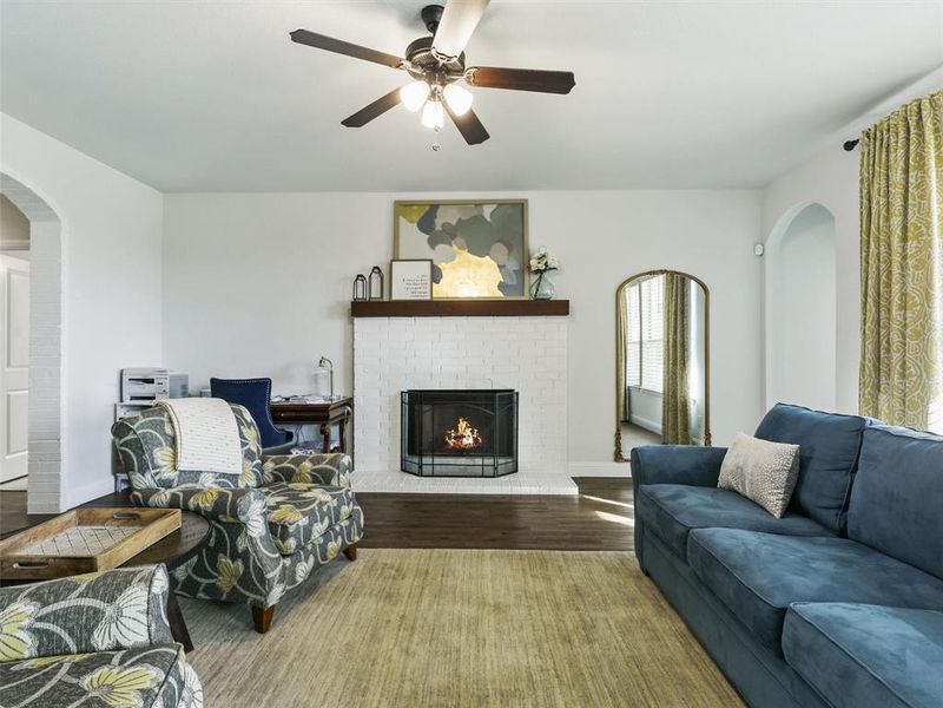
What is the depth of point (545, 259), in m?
4.488
